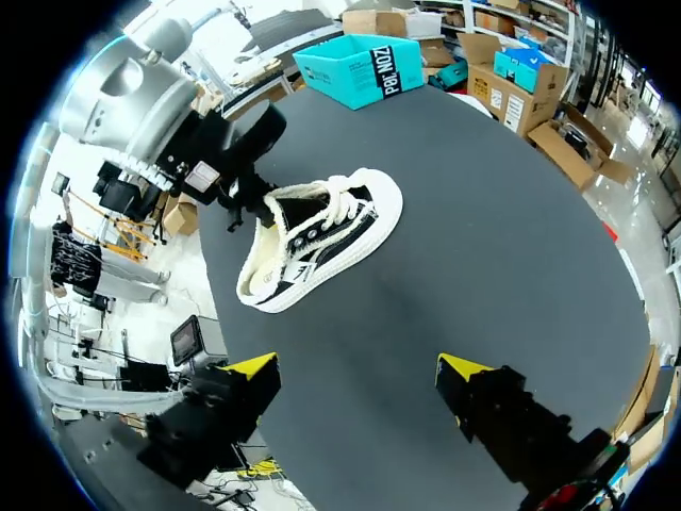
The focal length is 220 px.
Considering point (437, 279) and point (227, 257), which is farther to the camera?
point (227, 257)

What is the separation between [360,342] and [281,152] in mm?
428

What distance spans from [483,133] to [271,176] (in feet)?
1.46

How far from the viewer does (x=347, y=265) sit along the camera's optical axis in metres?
0.29

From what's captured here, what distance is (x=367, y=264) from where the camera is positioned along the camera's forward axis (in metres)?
0.30

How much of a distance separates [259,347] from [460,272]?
0.976 ft

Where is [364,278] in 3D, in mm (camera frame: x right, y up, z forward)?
(12, -8, 291)

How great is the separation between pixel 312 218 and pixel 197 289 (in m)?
1.69

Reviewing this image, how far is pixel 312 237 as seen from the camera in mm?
244

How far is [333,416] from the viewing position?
23.9 cm

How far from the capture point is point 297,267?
254 mm

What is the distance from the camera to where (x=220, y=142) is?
0.467ft

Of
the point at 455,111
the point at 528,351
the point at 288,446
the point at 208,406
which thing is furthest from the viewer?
the point at 455,111

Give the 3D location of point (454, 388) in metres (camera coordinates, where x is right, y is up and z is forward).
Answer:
(0.043, -0.050, 0.080)

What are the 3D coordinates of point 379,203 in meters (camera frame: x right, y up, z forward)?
(0.029, 0.084, 0.267)

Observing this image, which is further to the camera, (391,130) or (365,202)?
(391,130)

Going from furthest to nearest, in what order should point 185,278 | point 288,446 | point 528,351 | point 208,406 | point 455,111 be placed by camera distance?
point 185,278 > point 455,111 > point 288,446 > point 528,351 > point 208,406

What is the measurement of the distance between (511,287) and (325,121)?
50.5 centimetres

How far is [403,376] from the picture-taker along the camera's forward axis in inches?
9.40

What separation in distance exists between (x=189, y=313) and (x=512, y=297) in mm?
1885

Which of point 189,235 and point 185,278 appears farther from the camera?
point 189,235

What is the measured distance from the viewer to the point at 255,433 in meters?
0.77

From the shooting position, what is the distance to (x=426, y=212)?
0.986ft
